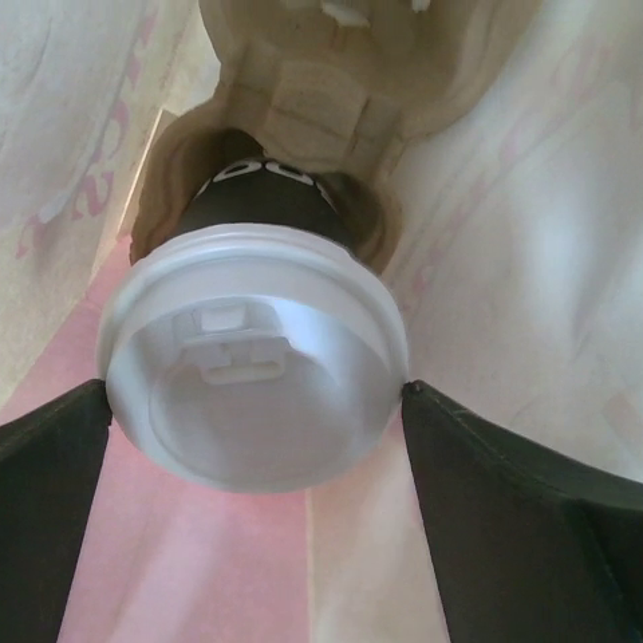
the white lid at (252, 358) depth estimate	5 inches.
